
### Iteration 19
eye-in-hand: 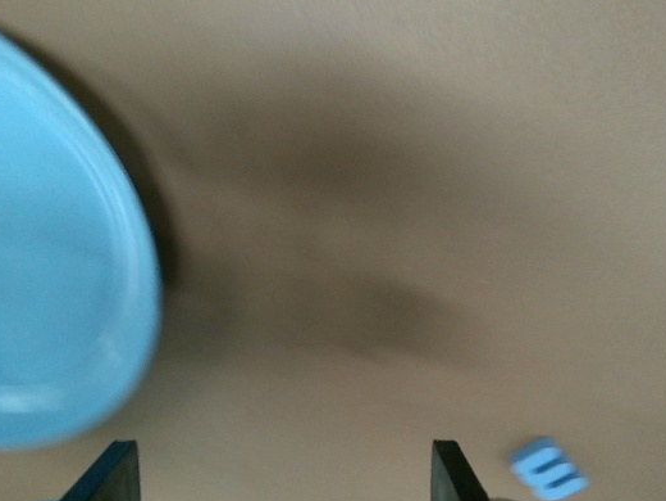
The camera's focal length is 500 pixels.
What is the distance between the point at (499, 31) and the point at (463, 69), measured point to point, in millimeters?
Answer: 17 mm
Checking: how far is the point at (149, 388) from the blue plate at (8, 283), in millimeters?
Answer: 81 mm

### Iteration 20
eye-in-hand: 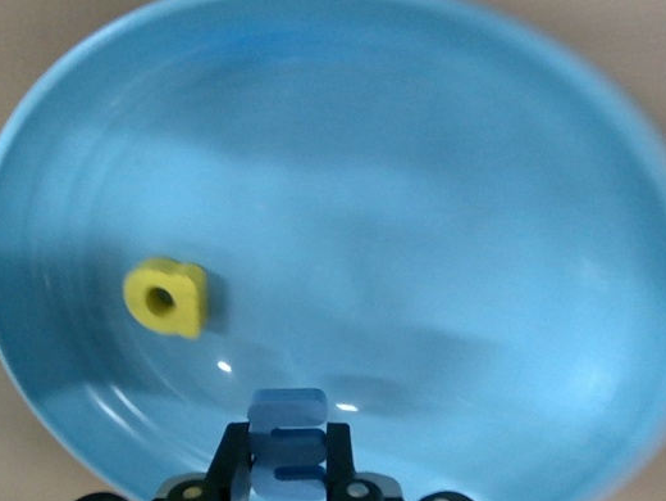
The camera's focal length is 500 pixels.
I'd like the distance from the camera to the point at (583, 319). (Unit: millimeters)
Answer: 142 mm
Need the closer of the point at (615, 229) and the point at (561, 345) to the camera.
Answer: the point at (615, 229)
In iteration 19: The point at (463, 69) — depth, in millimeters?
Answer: 181 mm

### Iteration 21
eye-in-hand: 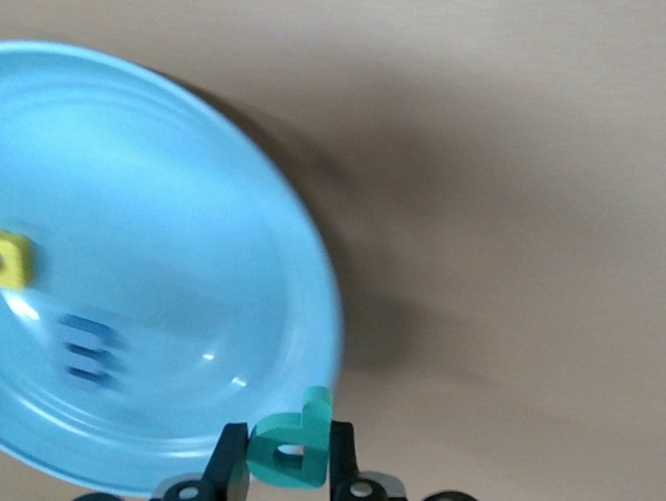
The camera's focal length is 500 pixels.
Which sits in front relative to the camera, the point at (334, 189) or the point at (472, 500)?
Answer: the point at (472, 500)
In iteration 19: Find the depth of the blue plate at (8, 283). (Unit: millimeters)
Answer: 214 mm
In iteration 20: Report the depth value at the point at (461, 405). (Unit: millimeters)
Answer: 164 mm
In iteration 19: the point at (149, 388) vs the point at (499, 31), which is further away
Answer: the point at (149, 388)
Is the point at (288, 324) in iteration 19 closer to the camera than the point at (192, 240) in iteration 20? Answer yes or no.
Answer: no
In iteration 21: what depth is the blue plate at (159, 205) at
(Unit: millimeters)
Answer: 188 mm
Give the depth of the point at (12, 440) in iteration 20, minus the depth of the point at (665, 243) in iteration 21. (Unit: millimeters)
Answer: 29 mm
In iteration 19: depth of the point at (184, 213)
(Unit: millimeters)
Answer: 205 mm
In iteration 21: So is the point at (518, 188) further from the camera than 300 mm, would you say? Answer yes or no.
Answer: no
